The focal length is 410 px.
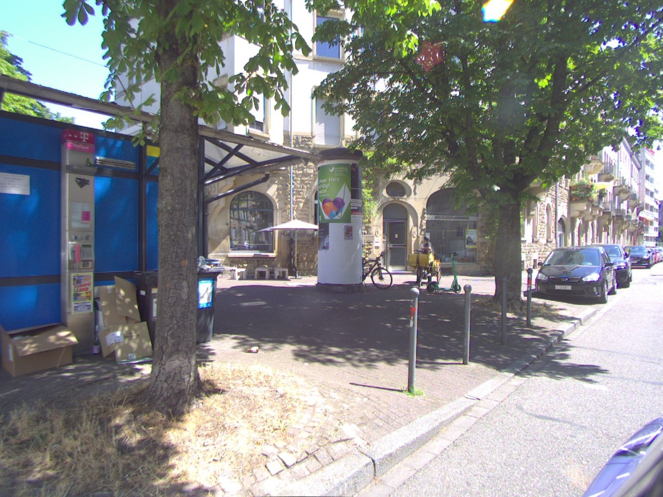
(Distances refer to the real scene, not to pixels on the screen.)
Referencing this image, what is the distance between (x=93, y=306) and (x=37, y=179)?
1561 millimetres

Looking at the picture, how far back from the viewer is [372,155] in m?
10.0

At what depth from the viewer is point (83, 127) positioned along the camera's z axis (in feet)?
15.6

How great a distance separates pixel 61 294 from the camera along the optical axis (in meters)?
4.63

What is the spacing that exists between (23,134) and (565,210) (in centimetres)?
3035

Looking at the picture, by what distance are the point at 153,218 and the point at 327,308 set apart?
4.24m

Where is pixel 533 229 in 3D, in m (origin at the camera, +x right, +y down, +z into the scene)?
(10.61, -0.99, 22.52)

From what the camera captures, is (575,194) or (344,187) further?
(575,194)

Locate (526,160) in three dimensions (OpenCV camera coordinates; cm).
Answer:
(404, -177, 885)

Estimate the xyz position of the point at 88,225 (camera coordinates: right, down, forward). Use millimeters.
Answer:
(-2839, -262, 4613)

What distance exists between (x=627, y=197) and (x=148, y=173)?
64.2m

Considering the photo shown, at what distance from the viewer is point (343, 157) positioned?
468 inches

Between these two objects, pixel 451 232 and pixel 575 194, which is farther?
pixel 575 194

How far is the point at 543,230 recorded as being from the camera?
23.9m

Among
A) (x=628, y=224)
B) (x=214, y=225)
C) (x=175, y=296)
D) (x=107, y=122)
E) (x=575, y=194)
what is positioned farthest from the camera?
(x=628, y=224)

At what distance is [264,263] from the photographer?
1667 cm

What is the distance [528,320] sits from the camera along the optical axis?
804 centimetres

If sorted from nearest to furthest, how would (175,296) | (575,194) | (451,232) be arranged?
(175,296), (451,232), (575,194)

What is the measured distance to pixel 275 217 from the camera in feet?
55.2

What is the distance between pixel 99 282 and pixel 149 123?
2.67m

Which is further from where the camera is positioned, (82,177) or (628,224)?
(628,224)

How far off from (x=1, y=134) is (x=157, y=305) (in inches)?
97.0

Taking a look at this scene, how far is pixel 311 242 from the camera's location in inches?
677
